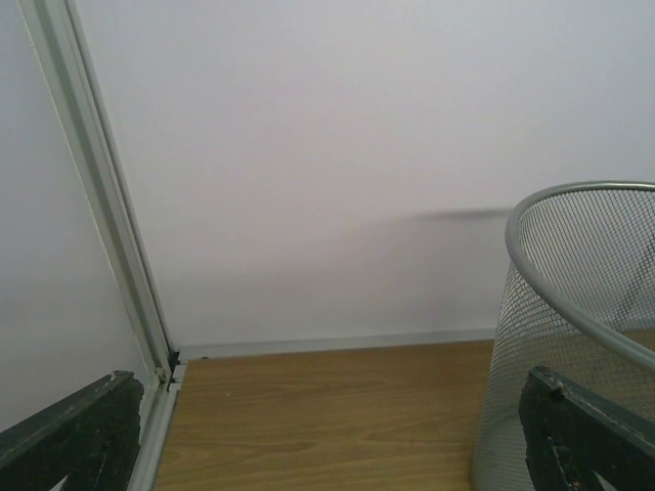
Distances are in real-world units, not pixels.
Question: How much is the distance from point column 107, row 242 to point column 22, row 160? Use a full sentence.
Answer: The straight-line distance between point column 107, row 242 and point column 22, row 160 is 13.7 cm.

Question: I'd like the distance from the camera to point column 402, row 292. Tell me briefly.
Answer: The depth of point column 402, row 292 is 52.5 cm.

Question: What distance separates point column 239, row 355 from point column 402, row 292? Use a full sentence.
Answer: The 3D distance between point column 239, row 355 and point column 402, row 292 comes to 23.0 cm.

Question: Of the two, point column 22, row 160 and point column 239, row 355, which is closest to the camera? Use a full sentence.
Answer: Of point column 22, row 160 and point column 239, row 355, the shallower in depth is point column 22, row 160.

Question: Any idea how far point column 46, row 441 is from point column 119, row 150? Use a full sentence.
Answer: Taking depth into account, point column 46, row 441 and point column 119, row 150 are 39.9 cm apart.

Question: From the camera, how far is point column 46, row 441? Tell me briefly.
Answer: Point column 46, row 441 is at a depth of 6.5 cm.

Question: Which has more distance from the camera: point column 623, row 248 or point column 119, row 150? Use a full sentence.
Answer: Ranking point column 119, row 150 and point column 623, row 248 by depth, the farther comes out as point column 119, row 150.

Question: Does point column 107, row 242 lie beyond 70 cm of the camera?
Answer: no

